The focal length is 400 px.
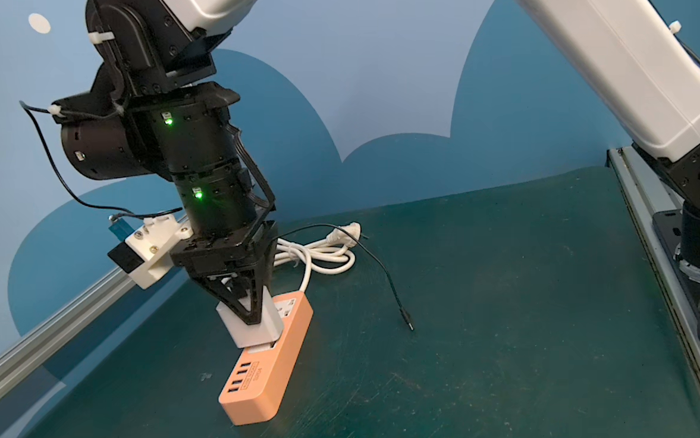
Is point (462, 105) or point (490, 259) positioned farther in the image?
point (462, 105)

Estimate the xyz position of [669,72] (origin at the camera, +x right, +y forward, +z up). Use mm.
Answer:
(218, 244, 93)

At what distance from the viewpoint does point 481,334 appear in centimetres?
37.1

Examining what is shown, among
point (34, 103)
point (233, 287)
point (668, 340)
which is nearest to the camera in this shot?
point (668, 340)

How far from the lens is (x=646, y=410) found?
0.255m

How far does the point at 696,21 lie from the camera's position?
1.543 ft

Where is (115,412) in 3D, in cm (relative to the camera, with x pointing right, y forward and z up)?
(-25.1, 47.7, -19.9)

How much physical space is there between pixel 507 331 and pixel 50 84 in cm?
66.2

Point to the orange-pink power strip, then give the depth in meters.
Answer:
(266, 377), 0.391 meters

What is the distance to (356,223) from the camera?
2.004 feet

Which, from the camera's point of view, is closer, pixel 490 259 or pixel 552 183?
pixel 490 259

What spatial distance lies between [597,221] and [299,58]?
503 mm

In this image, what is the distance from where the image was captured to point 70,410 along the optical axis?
0.510m

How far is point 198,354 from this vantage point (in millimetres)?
513

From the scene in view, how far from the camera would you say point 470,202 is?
59.6cm

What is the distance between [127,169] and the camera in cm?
35.2

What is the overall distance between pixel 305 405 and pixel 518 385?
0.196 metres

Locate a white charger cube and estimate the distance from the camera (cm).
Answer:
[249,331], 42.3 cm

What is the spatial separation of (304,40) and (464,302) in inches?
18.20
